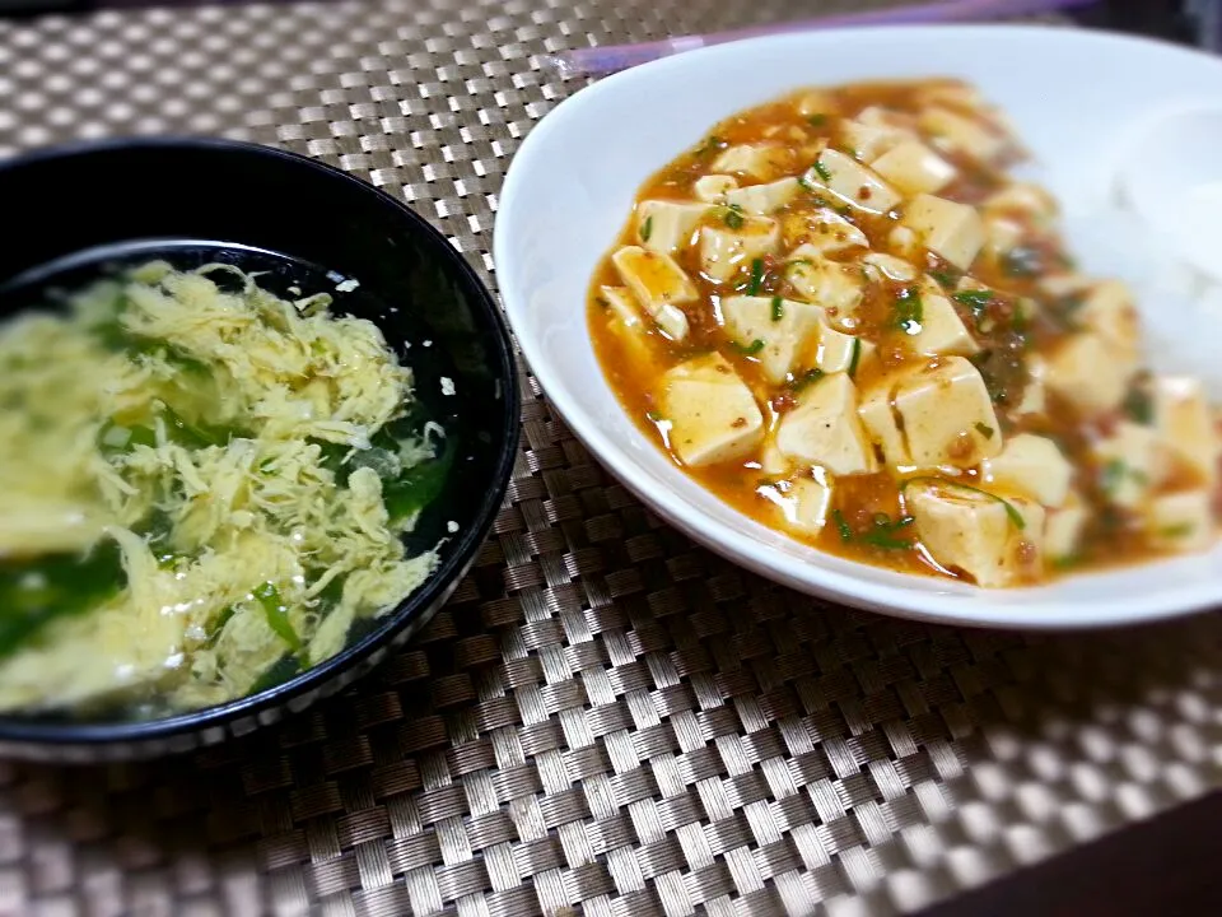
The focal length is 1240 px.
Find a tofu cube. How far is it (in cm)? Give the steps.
Pixel: (979, 533)
Endpoints: (904, 498), (1043, 562)
Size in the image = sqrt((1043 - 904)^2 + (562 - 498)^2) = 153 px
True size: about 2.4 cm
Depth = focal length * true size / size in the image = 1240 * 2.4 / 153 = 19.5 cm
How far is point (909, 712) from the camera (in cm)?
19.2
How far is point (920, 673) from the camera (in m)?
0.196
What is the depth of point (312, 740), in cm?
17.8
